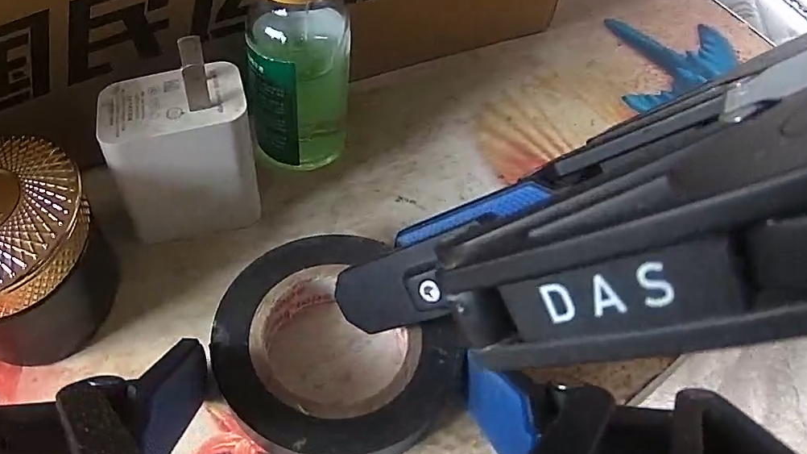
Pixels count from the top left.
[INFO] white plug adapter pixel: (180,155)
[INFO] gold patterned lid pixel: (6,244)
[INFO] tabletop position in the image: (490,146)
